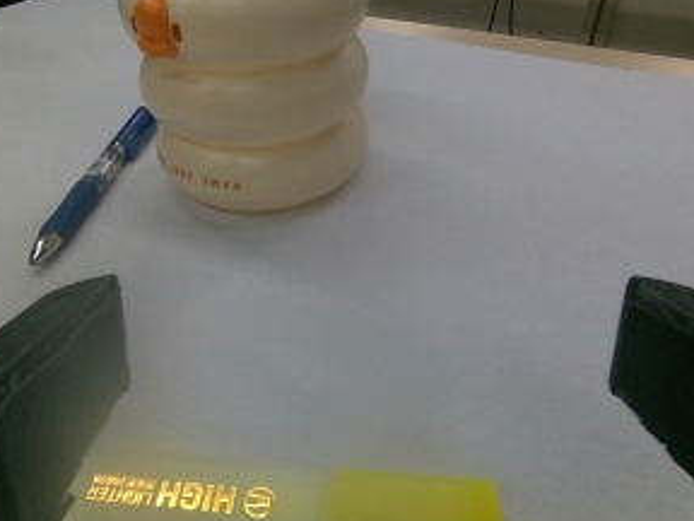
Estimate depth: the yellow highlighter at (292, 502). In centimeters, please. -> 12.4
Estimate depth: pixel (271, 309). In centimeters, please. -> 19.2
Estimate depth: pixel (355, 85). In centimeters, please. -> 22.1
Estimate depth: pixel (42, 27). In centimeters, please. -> 47.0
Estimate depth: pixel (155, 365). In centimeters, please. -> 17.3
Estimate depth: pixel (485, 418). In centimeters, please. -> 15.7
